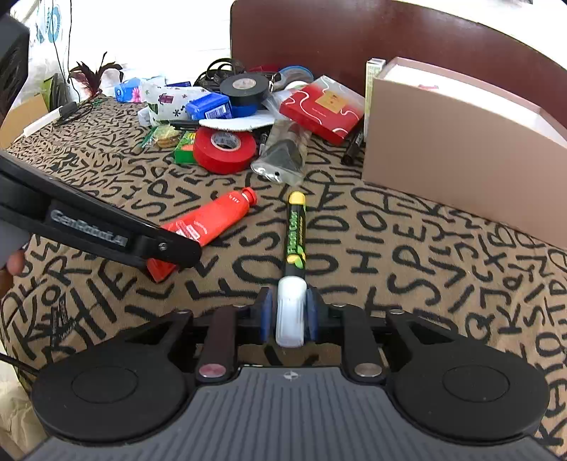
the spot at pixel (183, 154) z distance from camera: 11.5 inches
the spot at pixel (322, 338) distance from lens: 3.7 inches
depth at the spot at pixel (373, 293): 6.9 inches
